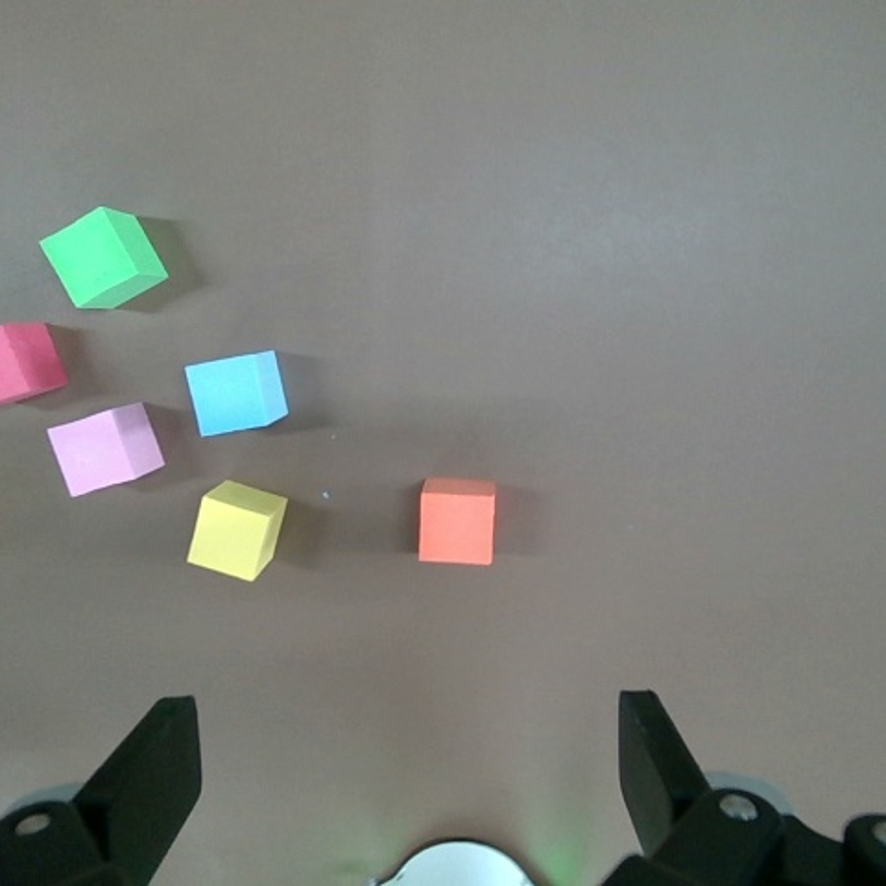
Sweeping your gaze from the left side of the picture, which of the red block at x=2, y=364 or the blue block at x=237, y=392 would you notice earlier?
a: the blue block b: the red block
b: the red block
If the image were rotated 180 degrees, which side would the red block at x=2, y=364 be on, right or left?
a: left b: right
b: right
